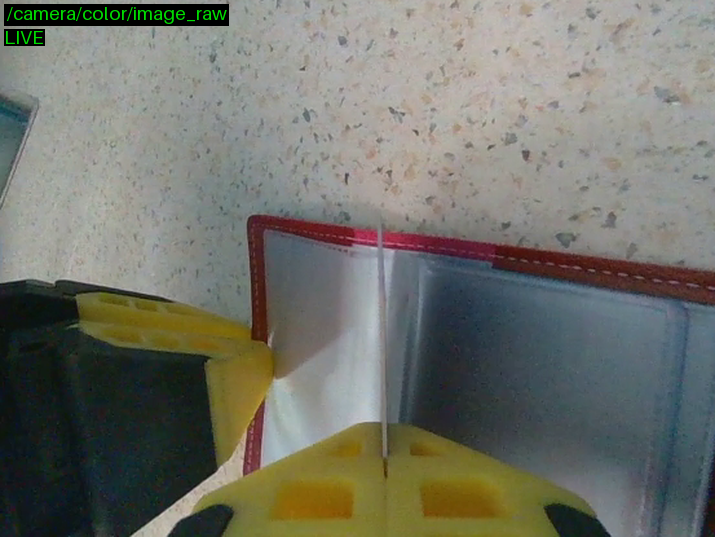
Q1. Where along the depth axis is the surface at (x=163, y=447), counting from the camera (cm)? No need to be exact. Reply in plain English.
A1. From where the picture was taken, the surface at (x=163, y=447) is about 14 cm away.

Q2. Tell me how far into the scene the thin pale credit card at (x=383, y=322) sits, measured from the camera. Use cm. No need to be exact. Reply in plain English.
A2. From the viewpoint of this photo, the thin pale credit card at (x=383, y=322) is 14 cm away.

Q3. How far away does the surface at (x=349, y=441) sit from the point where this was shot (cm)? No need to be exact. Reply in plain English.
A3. From the viewpoint of this photo, the surface at (x=349, y=441) is 8 cm away.

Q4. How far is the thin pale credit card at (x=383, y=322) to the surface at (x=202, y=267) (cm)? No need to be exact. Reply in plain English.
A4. The real-world distance between the thin pale credit card at (x=383, y=322) and the surface at (x=202, y=267) is approximately 12 cm.

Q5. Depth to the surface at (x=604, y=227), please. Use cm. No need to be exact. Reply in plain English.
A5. The surface at (x=604, y=227) is at a depth of 10 cm.

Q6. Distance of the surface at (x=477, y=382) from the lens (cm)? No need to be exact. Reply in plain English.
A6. By my estimate, the surface at (x=477, y=382) is 12 cm from the camera.

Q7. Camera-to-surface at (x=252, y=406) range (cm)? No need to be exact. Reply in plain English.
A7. Measured from the camera, the surface at (x=252, y=406) is 17 cm away.

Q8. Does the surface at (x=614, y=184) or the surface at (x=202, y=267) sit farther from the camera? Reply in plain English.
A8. Comparing the surface at (x=614, y=184) with the surface at (x=202, y=267), the object at greater depth is the surface at (x=202, y=267).

